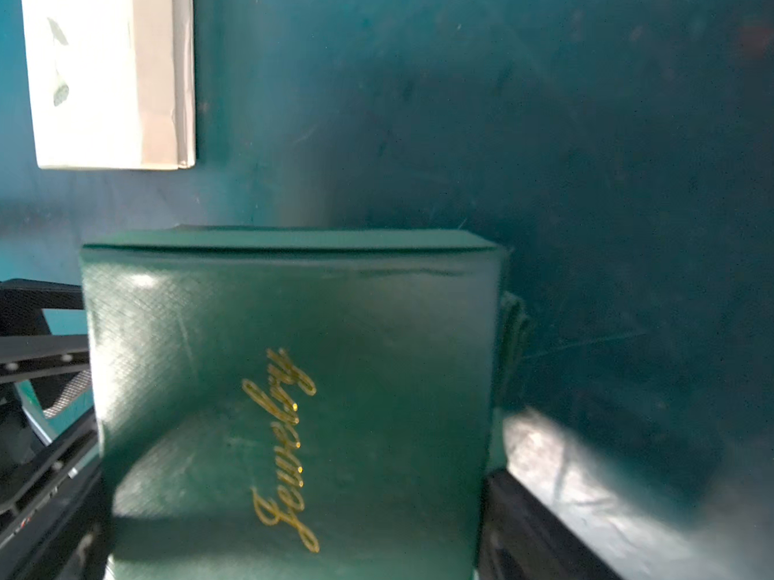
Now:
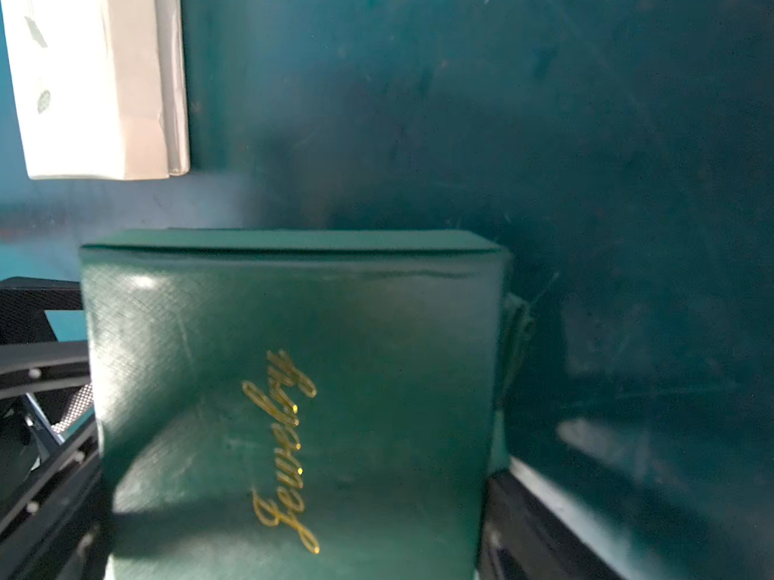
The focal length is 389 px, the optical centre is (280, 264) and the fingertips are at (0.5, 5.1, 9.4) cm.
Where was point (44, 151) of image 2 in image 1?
[57, 142]
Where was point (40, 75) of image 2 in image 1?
[59, 71]
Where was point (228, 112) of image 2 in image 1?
[232, 111]
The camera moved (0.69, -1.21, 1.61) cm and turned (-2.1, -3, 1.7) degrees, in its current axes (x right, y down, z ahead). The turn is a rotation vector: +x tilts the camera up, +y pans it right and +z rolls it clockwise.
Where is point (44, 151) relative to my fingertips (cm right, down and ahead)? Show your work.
In image 1: (57, 142)
Lens distortion: small
Corrected for the turn = (57, 142) rotated by (2.1, 3, -1.7) degrees = (77, 136)
Parallax in x = 77 - 44 = 33 px
Pixels from centre = 77 - 280 = -203 px
Depth = (focal length × move right - pixels from centre × move ahead) / parallax = (389 × 0.69 - (-203) × 1.61) / 33 = (268.41 - (-326.83)) / 33 = 595.24 / 33 = 18.0 cm
Right of the camera ≈ -10.9 cm
Down from the camera ≈ -4.9 cm
Offset = (right, down, depth) - fingertips = (-10.9, -4.9, 18.0) - (0.5, 5.1, 9.4) = (-11.4, -10.0, 8.6) cm
Between the fingers? no
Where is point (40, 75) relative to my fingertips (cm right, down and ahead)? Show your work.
In image 1: (59, 71)
Lens distortion: small
Corrected for the turn = (59, 71) rotated by (2.1, 3, -1.7) degrees = (76, 65)
Parallax in x = 76 - 40 = 36 px
Pixels from centre = 76 - 280 = -204 px
Depth = (focal length × move right - pixels from centre × move ahead) / parallax = (389 × 0.69 - (-204) × 1.61) / 36 = (268.41 - (-328.44)) / 36 = 596.85 / 36 = 16.6 cm
Right of the camera ≈ -10.3 cm
Down from the camera ≈ -7.5 cm
Offset = (right, down, depth) - fingertips = (-10.3, -7.5, 16.6) - (0.5, 5.1, 9.4) = (-10.8, -12.6, 7.2) cm
Between the fingers? no
